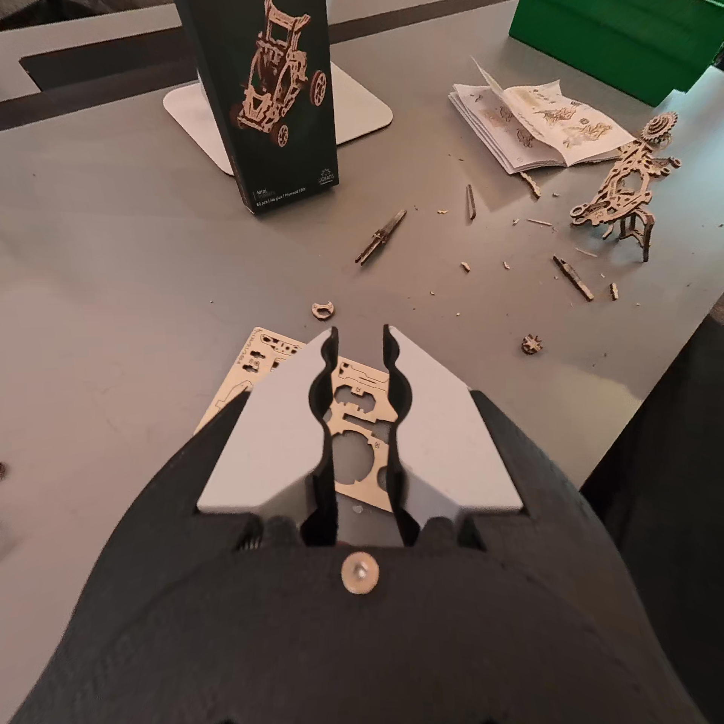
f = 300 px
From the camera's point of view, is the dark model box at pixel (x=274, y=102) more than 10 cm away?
Yes
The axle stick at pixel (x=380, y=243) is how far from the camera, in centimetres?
~27.8 cm
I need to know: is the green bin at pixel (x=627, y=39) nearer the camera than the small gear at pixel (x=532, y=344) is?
No
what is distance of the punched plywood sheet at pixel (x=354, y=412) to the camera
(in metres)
~0.218 m
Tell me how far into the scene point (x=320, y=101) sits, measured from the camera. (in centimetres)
~24.7 cm
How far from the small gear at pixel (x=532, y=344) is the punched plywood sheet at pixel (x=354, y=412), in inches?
~6.2 in
